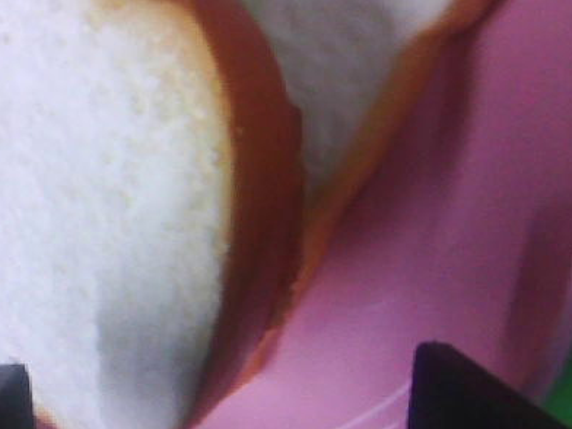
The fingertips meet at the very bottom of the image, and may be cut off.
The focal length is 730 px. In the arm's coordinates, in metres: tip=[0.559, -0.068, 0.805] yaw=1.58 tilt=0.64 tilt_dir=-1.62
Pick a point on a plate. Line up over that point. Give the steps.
Plate: at (472, 247)
Spot straight below the gripper: (361, 285)
Error right in the picture ≈ 0.024 m
Error up in the picture ≈ 0.016 m
Picture right, in the arm's axes = (cos(yaw), sin(yaw)) = (cos(1.58), sin(1.58)) = (-0.009, 1.000)
Picture up, in the arm's axes = (-sin(yaw), cos(yaw)) = (-1.000, -0.009)
Move = error right × picture right + error up × picture up = 0.024 × (-0.009, 1.000) + 0.016 × (-1.000, -0.009) = (-0.016, 0.024) m
Goal = tip + move = (0.559, -0.068) + (-0.016, 0.024) = (0.543, -0.044) m
Length of the move = √((-0.016)² + 0.024²) = 0.029 m
Lined up before the move (within 0.02 m)? 0.029 ≥ 0.02, so no
